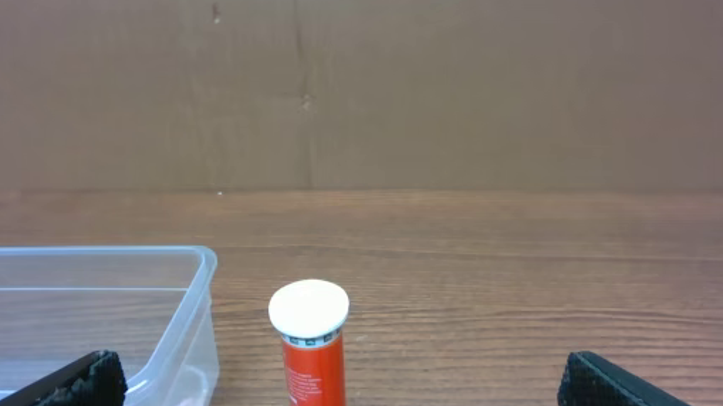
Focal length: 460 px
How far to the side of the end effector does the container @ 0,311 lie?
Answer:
left 26.8 cm
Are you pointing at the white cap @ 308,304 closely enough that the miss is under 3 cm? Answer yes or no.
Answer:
no
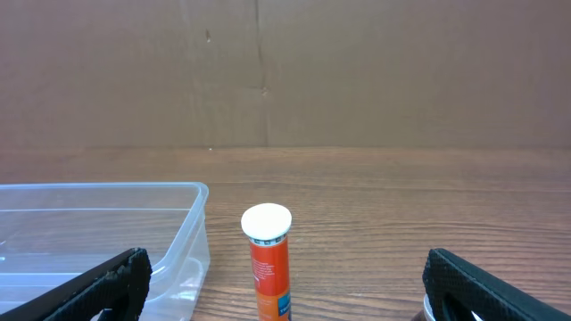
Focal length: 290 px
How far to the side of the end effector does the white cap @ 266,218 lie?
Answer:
left 1.2 cm
